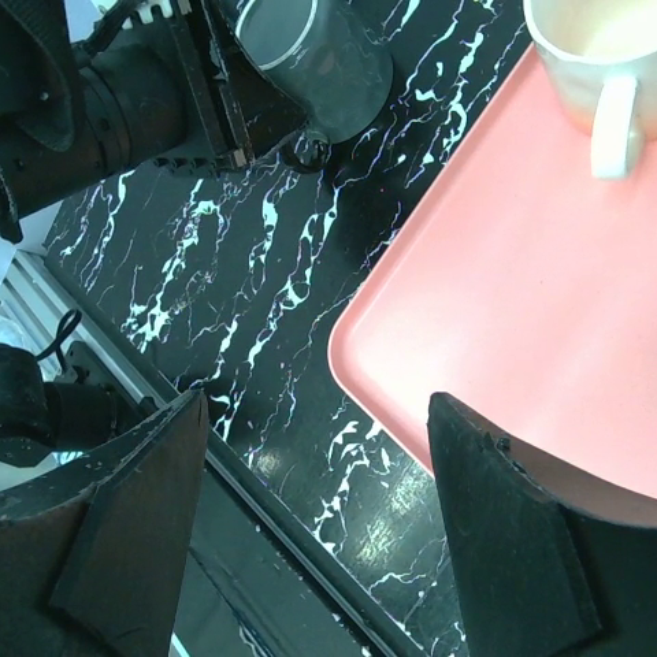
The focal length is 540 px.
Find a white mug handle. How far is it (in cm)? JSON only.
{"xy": [616, 137], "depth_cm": 22.8}
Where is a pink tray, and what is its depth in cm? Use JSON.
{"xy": [581, 307], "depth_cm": 29.6}
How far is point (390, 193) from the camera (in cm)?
38.2
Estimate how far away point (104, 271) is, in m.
0.57
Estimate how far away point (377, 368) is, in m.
0.36
